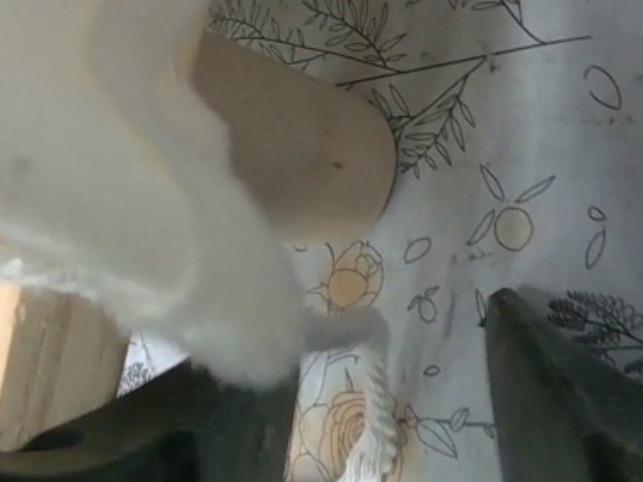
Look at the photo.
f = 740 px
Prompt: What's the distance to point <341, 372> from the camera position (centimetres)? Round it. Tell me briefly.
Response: From the viewpoint of this photo, point <341, 372> is 18 cm away.

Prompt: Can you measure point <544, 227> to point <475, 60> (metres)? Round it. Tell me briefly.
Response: A string stretched from point <544, 227> to point <475, 60> would measure 0.04 m.

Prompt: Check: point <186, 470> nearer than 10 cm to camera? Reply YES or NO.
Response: YES

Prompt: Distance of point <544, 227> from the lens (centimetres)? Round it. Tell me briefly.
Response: From the lens, point <544, 227> is about 15 cm away.

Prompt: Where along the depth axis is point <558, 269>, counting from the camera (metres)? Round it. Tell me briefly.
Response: The estimated depth of point <558, 269> from the camera is 0.14 m.

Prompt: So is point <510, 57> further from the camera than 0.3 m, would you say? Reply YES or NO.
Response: NO

